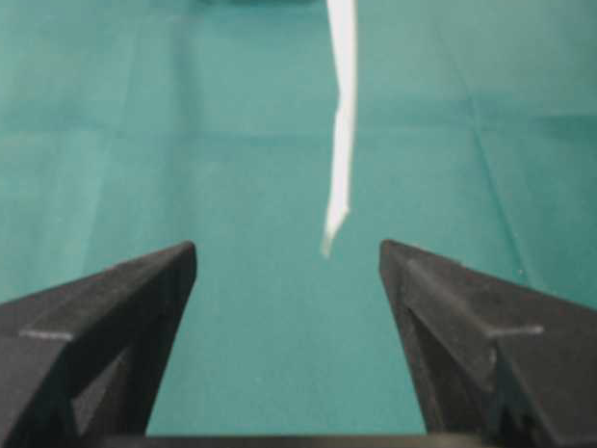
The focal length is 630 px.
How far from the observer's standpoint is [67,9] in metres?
0.522

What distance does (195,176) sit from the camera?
0.386 m

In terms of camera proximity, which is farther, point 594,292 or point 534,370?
point 594,292

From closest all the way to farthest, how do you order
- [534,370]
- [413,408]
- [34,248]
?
[534,370], [413,408], [34,248]

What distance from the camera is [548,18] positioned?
49.9 cm

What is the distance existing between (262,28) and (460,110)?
0.174 metres

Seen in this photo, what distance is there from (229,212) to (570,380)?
30.0 centimetres

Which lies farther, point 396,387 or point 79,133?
point 79,133

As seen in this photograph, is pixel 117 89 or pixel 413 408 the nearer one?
pixel 413 408

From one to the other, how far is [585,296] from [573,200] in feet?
0.227

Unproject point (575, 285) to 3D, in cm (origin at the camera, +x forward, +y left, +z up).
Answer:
(32.7, -14.4, -3.2)

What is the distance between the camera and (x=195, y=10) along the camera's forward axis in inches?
20.34

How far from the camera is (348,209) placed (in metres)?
0.365

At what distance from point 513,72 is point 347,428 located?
29.7cm

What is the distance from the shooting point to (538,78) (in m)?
0.447

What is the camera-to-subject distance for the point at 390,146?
40.1cm

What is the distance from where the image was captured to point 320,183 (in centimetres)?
38.0

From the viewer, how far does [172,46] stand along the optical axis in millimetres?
481

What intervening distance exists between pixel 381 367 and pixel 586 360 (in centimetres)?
22.4

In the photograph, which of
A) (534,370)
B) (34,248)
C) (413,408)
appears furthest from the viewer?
(34,248)

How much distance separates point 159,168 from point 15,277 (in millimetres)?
107

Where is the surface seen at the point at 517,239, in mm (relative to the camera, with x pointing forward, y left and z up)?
(349, -122, -9)

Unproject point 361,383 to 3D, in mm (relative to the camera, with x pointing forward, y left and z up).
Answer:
(291, -29, -75)
